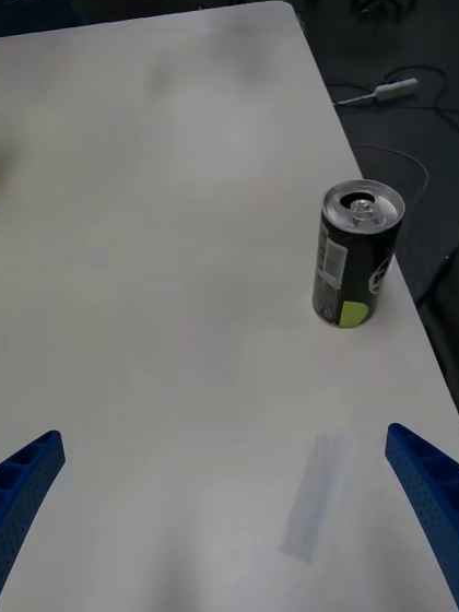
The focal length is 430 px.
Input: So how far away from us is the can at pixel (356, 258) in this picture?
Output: Approximately 282mm.
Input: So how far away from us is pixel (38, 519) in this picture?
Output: Approximately 276mm.
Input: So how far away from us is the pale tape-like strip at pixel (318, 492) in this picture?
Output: Approximately 270mm.
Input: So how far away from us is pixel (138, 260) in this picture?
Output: Approximately 418mm.
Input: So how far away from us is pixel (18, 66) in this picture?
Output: Approximately 741mm.
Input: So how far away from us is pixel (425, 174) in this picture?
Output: Approximately 1739mm.
